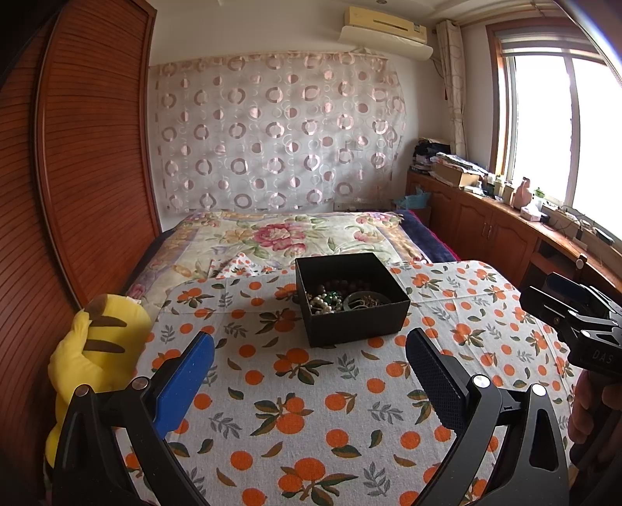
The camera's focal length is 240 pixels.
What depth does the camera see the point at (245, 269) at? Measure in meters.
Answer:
about 0.886 meters
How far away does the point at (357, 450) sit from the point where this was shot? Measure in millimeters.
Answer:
about 172 millimeters
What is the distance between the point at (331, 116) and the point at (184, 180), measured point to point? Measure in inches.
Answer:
about 56.1 inches
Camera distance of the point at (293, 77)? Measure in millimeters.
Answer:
about 1569 millimeters
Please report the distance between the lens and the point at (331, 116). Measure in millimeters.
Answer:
about 1798 millimeters
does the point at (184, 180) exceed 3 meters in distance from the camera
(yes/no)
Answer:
no
